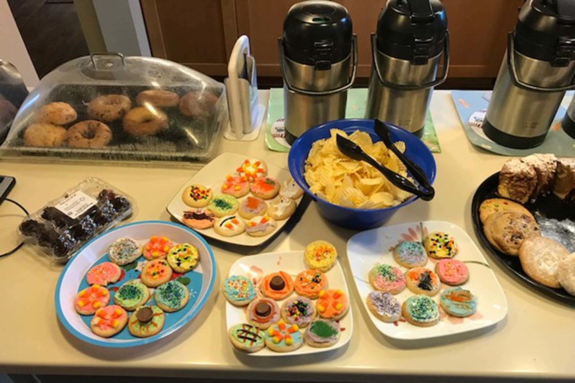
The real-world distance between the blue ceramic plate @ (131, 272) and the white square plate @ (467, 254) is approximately 60.4 centimetres.
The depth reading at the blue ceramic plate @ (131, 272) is 120.0 centimetres.
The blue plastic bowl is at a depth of 117.3 centimetres.
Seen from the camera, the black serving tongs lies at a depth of 116.2 centimetres.
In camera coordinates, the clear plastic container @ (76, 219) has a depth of 124.0 centimetres.
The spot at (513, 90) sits 137.3 centimetres from the camera.
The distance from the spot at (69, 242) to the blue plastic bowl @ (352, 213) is 51.8 centimetres.
